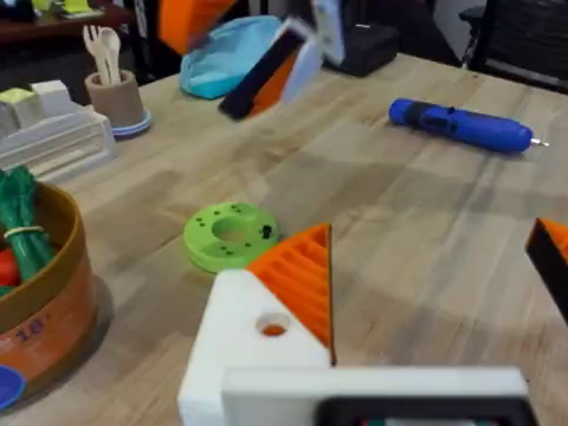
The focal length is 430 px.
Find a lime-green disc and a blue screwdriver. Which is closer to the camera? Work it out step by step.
Lime-green disc: pixel (231, 231), depth: about 42.6 cm
Blue screwdriver: pixel (497, 134), depth: about 59.3 cm
Compare the depths: 42.6 < 59.3
Closer to the camera: lime-green disc
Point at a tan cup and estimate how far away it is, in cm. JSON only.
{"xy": [115, 99], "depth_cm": 53.3}
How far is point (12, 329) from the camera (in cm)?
24.0
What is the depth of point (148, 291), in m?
0.36
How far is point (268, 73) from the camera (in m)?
0.34
